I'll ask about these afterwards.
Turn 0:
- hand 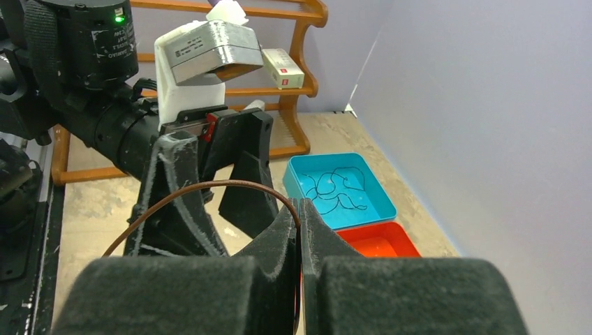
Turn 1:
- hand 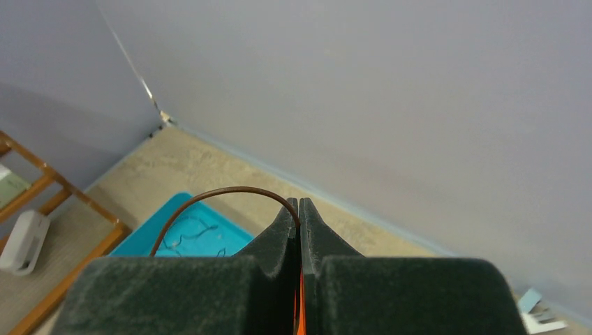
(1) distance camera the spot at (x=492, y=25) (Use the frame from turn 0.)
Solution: 54.1 cm or so.
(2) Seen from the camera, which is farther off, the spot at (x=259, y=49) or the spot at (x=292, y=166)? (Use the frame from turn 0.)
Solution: The more distant is the spot at (x=292, y=166).
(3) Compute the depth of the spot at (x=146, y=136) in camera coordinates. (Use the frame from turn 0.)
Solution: Depth: 20.8 cm.
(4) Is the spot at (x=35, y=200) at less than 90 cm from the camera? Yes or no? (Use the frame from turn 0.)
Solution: Yes.
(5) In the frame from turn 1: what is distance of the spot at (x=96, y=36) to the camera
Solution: Its depth is about 55.7 cm.
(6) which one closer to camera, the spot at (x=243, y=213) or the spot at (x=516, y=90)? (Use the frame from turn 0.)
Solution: The spot at (x=243, y=213), I think.
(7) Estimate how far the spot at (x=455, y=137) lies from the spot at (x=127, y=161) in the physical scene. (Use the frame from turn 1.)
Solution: They're about 63.2 cm apart.
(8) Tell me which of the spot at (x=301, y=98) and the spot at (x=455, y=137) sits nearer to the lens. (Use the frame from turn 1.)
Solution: The spot at (x=455, y=137) is nearer.
